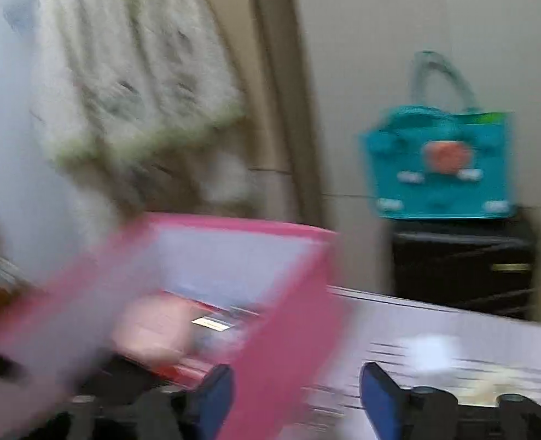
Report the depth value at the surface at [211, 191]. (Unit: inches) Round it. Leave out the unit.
53
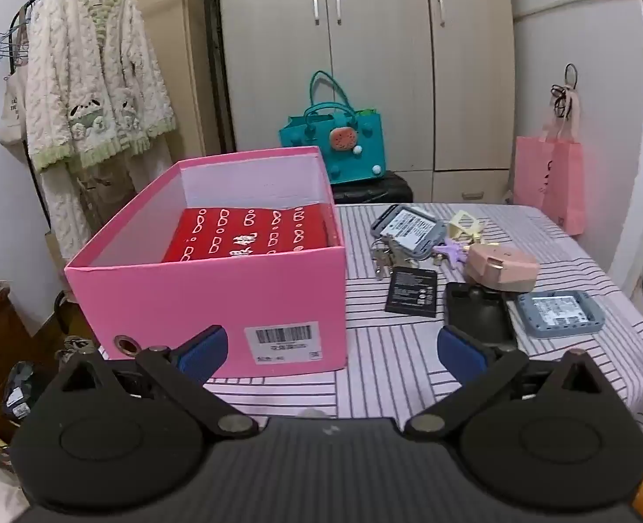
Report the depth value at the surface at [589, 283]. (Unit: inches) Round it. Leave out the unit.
12
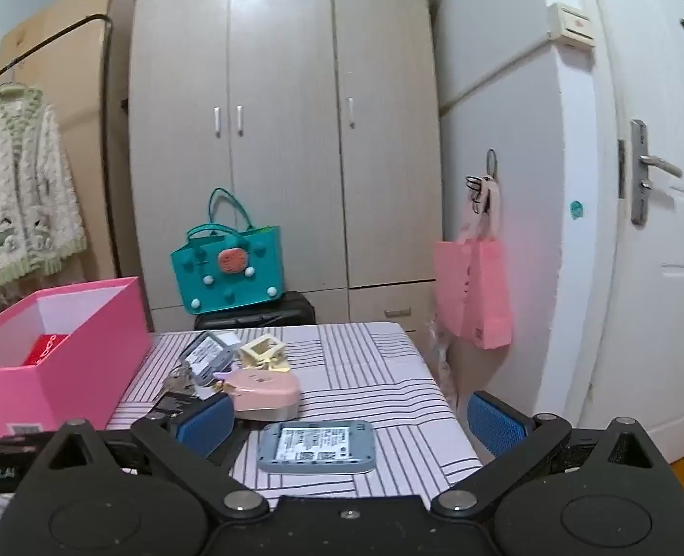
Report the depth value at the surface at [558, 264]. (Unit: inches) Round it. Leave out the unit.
25
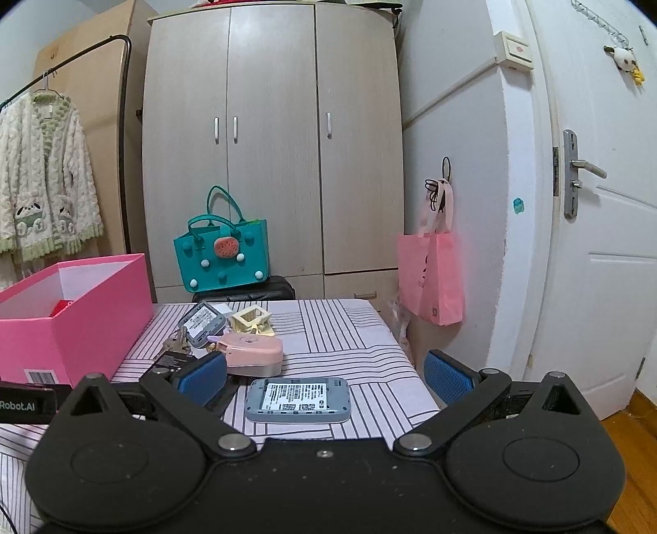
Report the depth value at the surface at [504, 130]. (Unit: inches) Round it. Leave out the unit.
22
